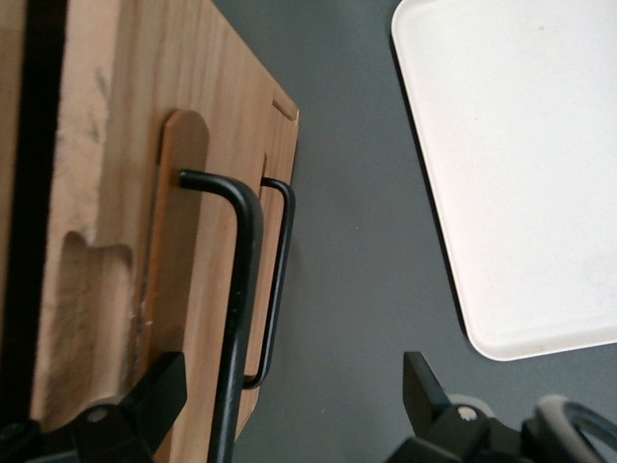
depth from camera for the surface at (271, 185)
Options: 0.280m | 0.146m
0.280m
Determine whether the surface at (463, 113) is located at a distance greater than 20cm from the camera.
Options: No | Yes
Yes
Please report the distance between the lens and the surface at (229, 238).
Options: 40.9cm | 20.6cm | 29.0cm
20.6cm
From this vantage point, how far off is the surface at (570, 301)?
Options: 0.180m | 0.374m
0.374m
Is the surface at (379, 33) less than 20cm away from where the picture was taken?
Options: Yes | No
No
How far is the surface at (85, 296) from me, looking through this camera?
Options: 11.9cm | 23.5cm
11.9cm
